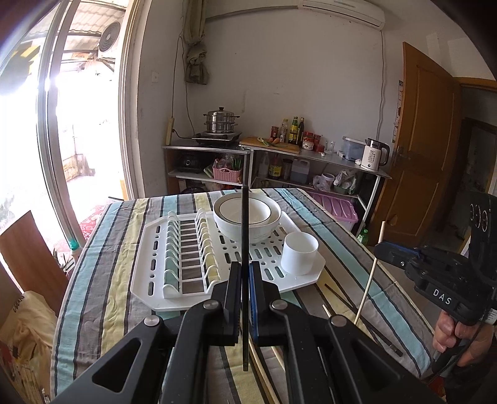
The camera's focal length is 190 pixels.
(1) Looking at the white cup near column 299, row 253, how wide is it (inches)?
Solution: To fit around the white cup near column 299, row 253, the fingers should spread 2.5in.
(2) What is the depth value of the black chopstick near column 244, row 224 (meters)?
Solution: The range from the camera to the black chopstick near column 244, row 224 is 0.134m.
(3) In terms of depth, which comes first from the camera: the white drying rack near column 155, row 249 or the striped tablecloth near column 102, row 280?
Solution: In the comparison between the white drying rack near column 155, row 249 and the striped tablecloth near column 102, row 280, the closer to the camera is the striped tablecloth.
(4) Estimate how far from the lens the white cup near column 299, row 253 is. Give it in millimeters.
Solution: The white cup near column 299, row 253 is at a depth of 334mm.
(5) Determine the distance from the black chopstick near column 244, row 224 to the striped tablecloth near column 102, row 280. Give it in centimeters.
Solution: The black chopstick near column 244, row 224 and the striped tablecloth near column 102, row 280 are 36.5cm apart.
